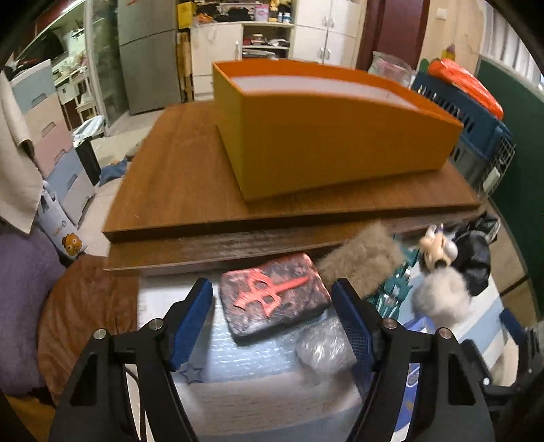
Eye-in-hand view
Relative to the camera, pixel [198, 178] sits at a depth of 13.9 cm.
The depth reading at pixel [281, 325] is 10.0 cm.
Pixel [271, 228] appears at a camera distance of 13.0 cm.
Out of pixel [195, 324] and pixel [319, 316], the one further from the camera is pixel [319, 316].
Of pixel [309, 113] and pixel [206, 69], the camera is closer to pixel [309, 113].
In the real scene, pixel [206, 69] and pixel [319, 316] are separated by 201.1 cm, point to point.
